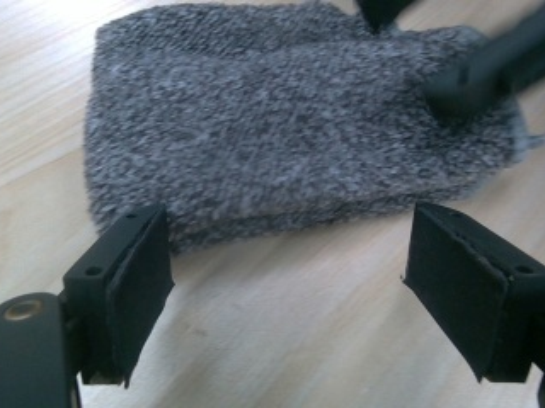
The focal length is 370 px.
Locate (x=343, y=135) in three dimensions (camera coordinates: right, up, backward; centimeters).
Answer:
(2.2, 2.1, -11.6)

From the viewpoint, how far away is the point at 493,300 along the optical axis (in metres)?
0.07

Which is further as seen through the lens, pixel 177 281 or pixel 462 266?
pixel 177 281

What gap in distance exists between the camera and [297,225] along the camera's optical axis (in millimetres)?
136

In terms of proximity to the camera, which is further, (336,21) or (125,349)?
(336,21)

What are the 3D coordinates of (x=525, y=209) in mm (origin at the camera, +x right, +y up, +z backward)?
(102, -2, -154)

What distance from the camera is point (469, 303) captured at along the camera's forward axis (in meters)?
0.07

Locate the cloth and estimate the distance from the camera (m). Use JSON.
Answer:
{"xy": [276, 128], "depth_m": 0.113}

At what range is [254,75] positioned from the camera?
0.402ft

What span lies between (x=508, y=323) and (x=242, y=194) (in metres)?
0.07

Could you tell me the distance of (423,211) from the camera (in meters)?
0.09

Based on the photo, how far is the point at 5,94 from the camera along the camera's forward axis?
15.2 cm

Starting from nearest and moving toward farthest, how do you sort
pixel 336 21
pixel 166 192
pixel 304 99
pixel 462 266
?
pixel 462 266, pixel 166 192, pixel 304 99, pixel 336 21

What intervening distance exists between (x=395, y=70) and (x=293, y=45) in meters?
0.04

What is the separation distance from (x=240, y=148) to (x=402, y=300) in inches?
3.08

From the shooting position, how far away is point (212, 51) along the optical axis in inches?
5.09

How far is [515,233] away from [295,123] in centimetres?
10.1

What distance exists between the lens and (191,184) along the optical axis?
0.325ft
